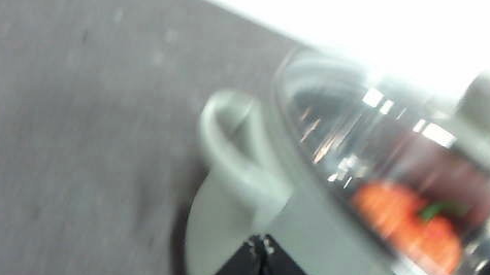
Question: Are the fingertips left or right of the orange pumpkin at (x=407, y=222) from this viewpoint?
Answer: Left.

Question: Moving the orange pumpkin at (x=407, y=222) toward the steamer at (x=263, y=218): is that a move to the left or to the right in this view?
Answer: Left.

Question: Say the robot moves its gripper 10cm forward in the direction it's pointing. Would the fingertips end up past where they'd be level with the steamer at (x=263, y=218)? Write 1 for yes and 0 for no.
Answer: 1

